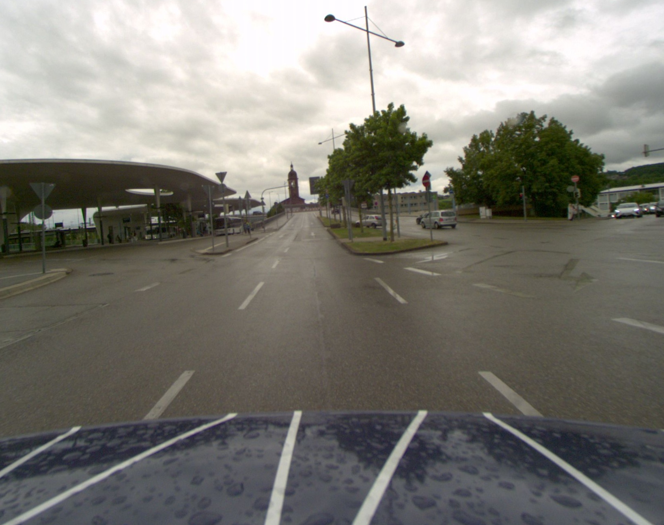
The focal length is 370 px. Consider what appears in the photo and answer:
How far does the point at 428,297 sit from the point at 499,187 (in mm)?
40705

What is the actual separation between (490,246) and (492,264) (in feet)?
19.1

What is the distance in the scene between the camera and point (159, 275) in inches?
501

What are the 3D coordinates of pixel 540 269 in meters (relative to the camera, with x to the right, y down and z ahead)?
(5.60, 0.13, 10.75)

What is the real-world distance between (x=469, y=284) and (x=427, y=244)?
9.28 metres

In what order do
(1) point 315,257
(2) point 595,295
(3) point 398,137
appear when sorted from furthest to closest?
(3) point 398,137, (1) point 315,257, (2) point 595,295

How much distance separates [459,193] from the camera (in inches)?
1909

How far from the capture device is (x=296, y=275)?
1160 cm

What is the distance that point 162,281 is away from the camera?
11269 mm

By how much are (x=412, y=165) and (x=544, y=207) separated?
3587 centimetres

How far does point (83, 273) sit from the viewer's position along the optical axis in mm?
14240

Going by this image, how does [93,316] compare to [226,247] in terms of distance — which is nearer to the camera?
[93,316]

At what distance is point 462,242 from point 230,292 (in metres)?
14.5

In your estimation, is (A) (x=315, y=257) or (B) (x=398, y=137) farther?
(B) (x=398, y=137)

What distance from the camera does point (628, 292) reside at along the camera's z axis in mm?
7655

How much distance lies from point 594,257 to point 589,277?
3700mm

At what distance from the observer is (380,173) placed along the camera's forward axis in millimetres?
18051

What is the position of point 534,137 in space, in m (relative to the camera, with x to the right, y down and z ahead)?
(22.23, -13.98, 42.19)

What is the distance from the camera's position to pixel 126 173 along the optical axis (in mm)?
32464

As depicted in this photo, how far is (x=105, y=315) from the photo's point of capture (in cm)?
717

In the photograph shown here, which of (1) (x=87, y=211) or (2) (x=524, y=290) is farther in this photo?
(1) (x=87, y=211)

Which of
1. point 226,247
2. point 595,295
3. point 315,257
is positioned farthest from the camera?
point 226,247

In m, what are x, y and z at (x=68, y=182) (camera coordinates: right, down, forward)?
(-25.77, -7.75, 33.19)
